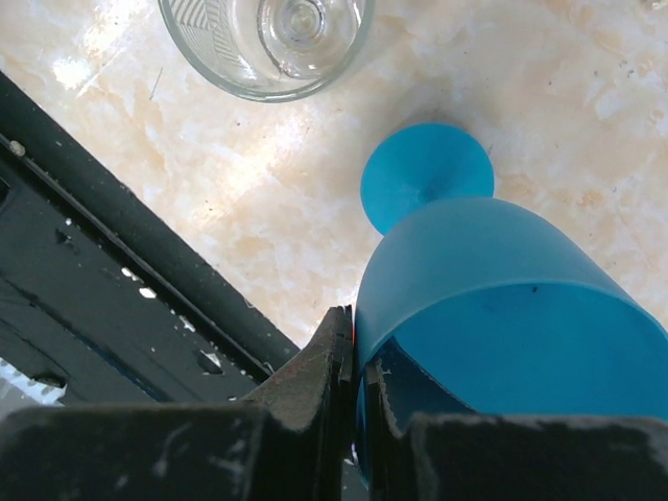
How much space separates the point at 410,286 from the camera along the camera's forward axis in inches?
4.19

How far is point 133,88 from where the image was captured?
0.858 feet

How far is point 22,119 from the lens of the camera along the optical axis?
0.280 meters

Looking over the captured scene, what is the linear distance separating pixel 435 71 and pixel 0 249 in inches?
11.29

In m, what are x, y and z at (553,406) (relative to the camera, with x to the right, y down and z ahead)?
(0.069, 0.049, 0.137)

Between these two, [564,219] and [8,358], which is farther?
[8,358]

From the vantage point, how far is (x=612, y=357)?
12.7 cm

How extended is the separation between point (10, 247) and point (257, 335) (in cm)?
16.2

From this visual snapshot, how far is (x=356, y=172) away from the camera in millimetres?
270

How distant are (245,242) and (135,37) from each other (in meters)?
0.128

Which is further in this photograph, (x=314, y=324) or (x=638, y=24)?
(x=314, y=324)

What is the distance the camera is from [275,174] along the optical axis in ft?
0.897

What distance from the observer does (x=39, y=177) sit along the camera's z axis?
0.291m

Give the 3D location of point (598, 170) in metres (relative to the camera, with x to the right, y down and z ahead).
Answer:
(0.160, -0.048, 0.259)

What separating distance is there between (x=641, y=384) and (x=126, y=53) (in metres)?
0.281

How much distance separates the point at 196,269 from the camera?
303mm

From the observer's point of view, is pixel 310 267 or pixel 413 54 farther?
pixel 310 267
